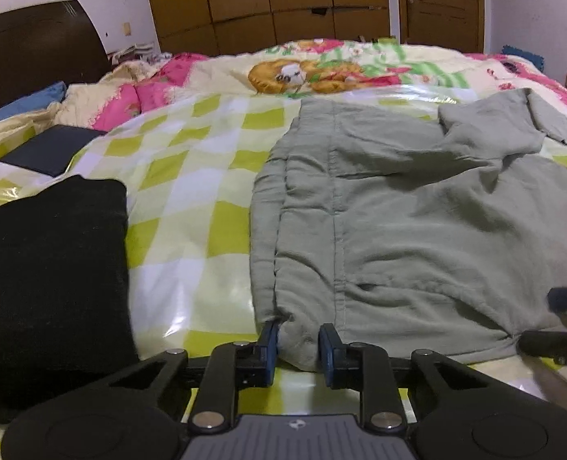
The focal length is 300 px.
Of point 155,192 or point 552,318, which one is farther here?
point 155,192

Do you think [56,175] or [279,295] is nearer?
[279,295]

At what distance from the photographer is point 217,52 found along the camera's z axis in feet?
6.351

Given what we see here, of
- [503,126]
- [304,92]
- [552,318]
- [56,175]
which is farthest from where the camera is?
[304,92]

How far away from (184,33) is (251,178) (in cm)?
221.0

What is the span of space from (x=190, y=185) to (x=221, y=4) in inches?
84.11

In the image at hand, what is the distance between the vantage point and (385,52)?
0.834 meters

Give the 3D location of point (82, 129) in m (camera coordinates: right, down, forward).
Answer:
(-0.458, -0.238, 0.556)

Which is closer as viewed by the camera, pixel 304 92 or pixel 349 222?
pixel 349 222

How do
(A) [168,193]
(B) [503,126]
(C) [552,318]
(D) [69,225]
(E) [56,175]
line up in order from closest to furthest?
1. (C) [552,318]
2. (D) [69,225]
3. (A) [168,193]
4. (B) [503,126]
5. (E) [56,175]

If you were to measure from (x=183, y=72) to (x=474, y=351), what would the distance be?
3.413ft

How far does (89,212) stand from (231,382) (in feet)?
0.775

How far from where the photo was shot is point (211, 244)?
22.2cm

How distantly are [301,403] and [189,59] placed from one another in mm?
1229

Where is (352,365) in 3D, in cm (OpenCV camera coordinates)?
(2.3, 4.5, 9.3)

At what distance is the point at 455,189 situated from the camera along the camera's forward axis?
21.9 centimetres

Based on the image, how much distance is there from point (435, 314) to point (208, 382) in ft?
0.448

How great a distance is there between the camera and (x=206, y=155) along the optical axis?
1.114ft

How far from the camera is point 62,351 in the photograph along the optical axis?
0.421ft

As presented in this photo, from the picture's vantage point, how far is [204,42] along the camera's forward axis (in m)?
1.879

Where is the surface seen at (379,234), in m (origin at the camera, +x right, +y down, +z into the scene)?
(0.067, 0.002, 0.207)

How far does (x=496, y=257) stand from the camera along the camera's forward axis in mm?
180

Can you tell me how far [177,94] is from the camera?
0.589 metres
